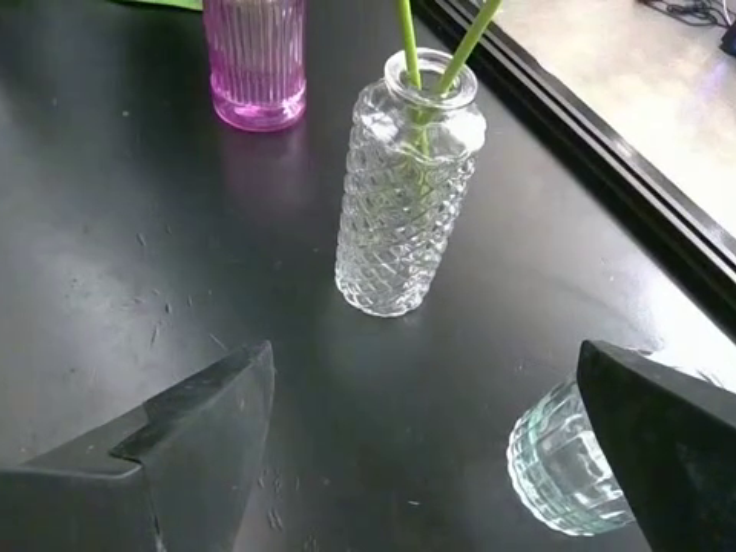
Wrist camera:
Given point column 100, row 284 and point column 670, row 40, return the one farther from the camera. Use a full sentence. In terms of distance to the camera, between point column 100, row 284 and point column 670, row 40 the larger belongs to point column 670, row 40.
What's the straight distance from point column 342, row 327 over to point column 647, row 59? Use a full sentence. The direct distance between point column 342, row 327 and point column 647, row 59 works out to 252.5 cm.
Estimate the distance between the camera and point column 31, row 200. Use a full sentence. The distance between the camera and point column 31, row 200 comes out to 29.5 cm.
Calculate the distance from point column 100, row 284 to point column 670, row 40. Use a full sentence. The distance of point column 100, row 284 from point column 670, row 40 is about 283.1 cm.
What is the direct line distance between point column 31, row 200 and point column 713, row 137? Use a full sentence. Point column 713, row 137 lies at a distance from point column 31, row 200 of about 231.9 cm.
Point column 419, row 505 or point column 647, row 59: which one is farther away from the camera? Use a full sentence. Between point column 419, row 505 and point column 647, row 59, the one lying at greater depth is point column 647, row 59.
